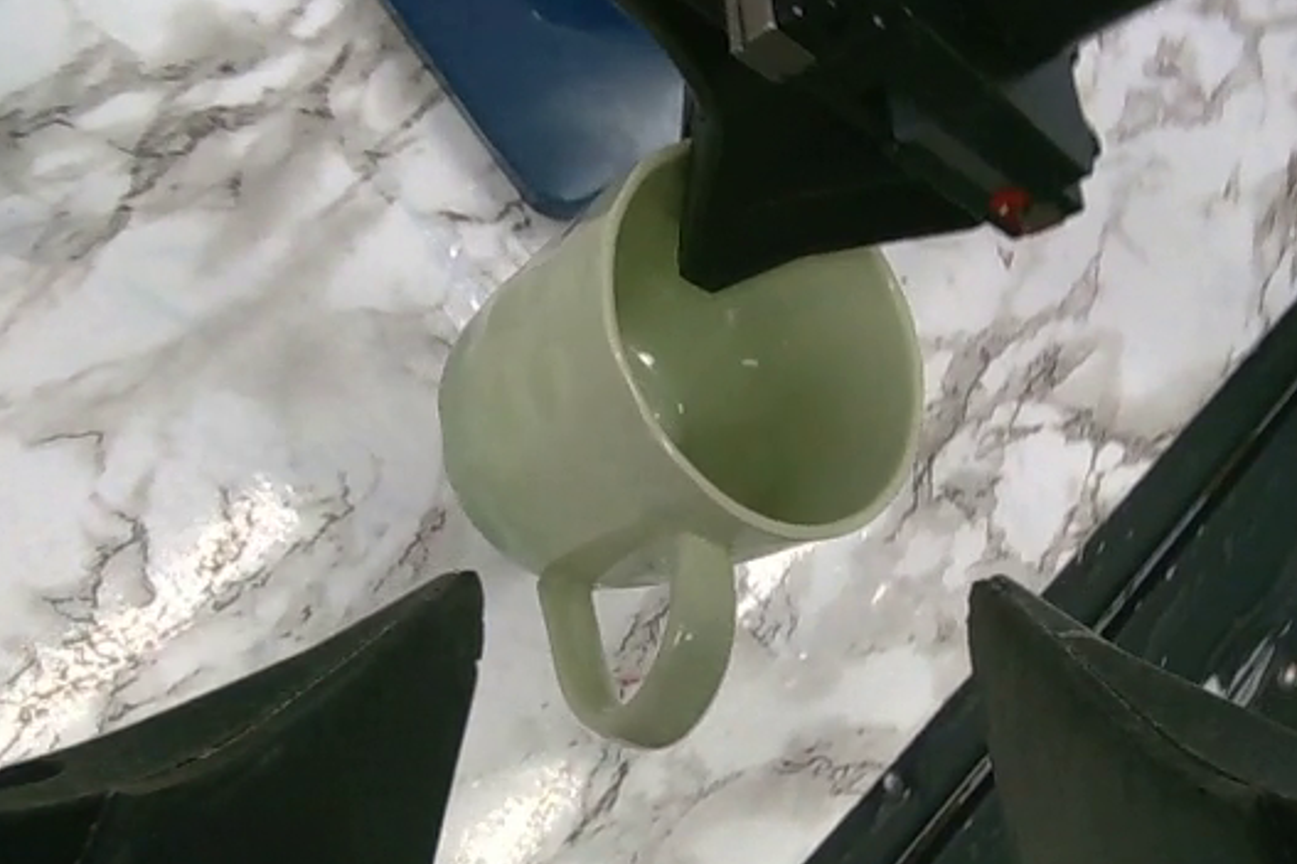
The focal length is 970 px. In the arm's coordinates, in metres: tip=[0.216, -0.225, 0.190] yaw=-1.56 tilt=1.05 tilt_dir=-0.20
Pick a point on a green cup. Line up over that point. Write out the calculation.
Green cup: pixel (646, 432)
Going straight down, the gripper lands at: (667, 598)
Error right in the image: about -0.008 m
Error up in the image: about 0.029 m
Image right, in the arm's axes = (cos(yaw), sin(yaw)) = (cos(-1.56), sin(-1.56)) = (0.011, -1.000)
Image up, in the arm's axes = (-sin(yaw), cos(yaw)) = (1.000, 0.011)
Move = error right * image right + error up * image up = -0.008 * (0.011, -1.000) + 0.029 * (1.000, 0.011) = (0.029, 0.008) m
Goal = tip + move = (0.216, -0.225) + (0.029, 0.008) = (0.245, -0.217) m
Length of the move = sqrt(0.029^2 + 0.008^2) = 0.030 m
Already lined up (within 0.02 m)? 0.030 >= 0.02, so no
